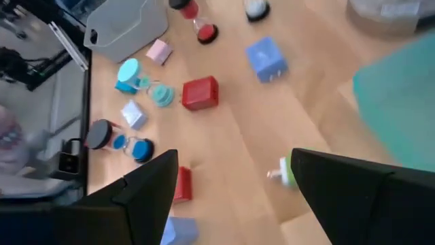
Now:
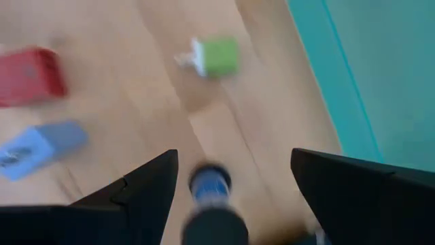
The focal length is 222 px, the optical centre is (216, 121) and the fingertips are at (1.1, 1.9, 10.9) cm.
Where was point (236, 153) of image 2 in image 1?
out of view
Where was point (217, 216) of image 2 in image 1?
out of view
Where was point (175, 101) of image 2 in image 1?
[268, 208]
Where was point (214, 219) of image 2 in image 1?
out of view
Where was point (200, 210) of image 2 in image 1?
out of view
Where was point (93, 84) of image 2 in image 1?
[210, 192]
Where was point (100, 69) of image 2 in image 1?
[216, 181]
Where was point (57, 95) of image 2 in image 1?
[186, 198]
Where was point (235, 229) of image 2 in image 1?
out of view
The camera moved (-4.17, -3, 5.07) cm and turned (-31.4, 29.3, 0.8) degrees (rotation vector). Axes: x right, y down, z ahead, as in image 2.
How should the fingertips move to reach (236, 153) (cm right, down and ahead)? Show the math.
Same point in image 1: out of view, so can't triangulate
Depth by eye ~ 24.3 cm
Right of the camera = (x - centre x) * depth / focal length = (236 - 216) * 24.3 / 222 = 2.2 cm
Down from the camera = (y - centre y) * depth / focal length = (153 - 121) * 24.3 / 222 = 3.5 cm
Offset = (right, down, depth) - fingertips = (2.2, 3.5, 24.3) - (1.1, 1.9, 10.9) = (1.1, 1.6, 13.4) cm
Is that point where the fingertips would close? no
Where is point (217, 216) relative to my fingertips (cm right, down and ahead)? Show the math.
Same point in image 1: out of view, so can't triangulate
Depth by eye ~ 14.4 cm
Right of the camera = (x - centre x) * depth / focal length = (217 - 216) * 14.4 / 222 = 0.1 cm
Down from the camera = (y - centre y) * depth / focal length = (216 - 121) * 14.4 / 222 = 6.2 cm
Offset = (right, down, depth) - fingertips = (0.1, 6.2, 14.4) - (1.1, 1.9, 10.9) = (-1.0, 4.3, 3.5) cm
Is that point where the fingertips would close? no
